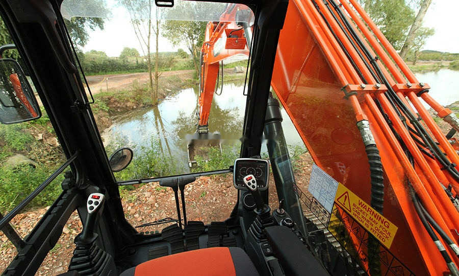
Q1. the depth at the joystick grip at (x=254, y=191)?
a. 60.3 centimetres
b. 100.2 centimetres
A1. b

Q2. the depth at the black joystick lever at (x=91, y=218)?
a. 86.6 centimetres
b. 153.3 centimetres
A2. a

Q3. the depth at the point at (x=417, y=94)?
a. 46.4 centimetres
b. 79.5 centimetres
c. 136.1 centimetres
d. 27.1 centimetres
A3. b

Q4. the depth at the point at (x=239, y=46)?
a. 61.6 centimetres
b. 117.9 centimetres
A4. b

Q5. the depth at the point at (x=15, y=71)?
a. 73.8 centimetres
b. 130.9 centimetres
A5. a

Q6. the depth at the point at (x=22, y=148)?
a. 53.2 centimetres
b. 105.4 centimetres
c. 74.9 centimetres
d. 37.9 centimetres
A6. c

